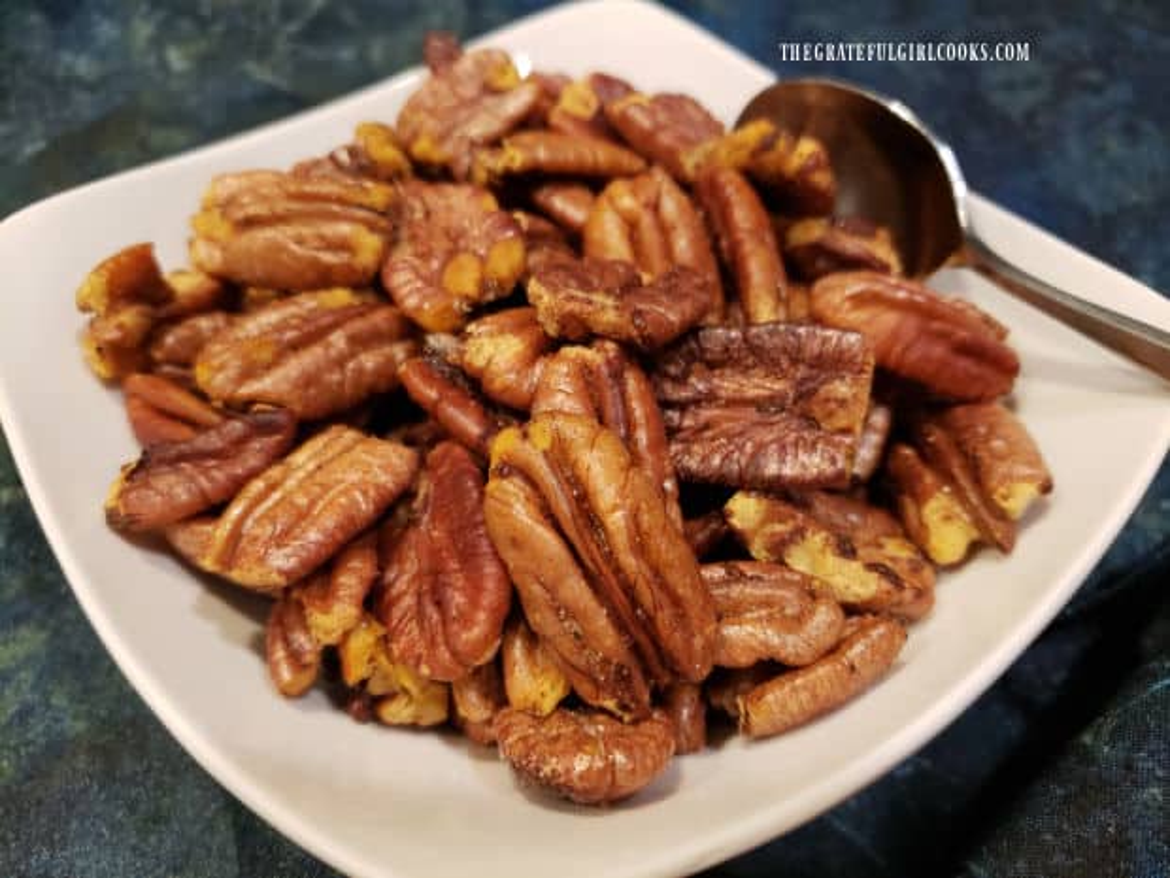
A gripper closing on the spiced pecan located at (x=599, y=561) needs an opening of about 0.018 meters.
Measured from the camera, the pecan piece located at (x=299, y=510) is 0.158 meters away.
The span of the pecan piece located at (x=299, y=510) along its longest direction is 0.027 meters.
